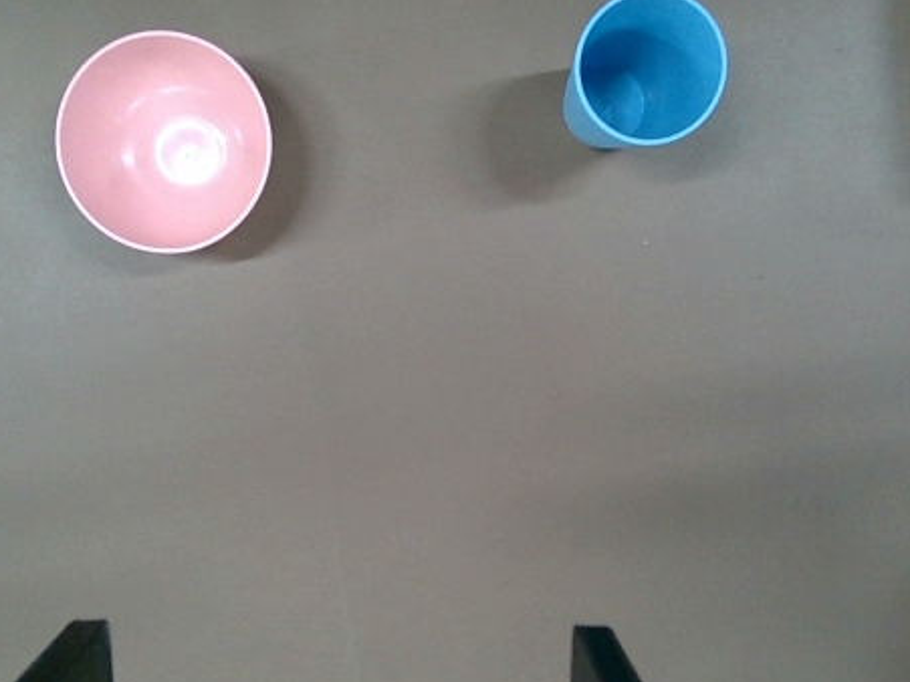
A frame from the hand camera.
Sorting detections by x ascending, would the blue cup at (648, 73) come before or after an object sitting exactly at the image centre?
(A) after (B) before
A

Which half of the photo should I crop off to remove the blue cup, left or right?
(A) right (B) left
A

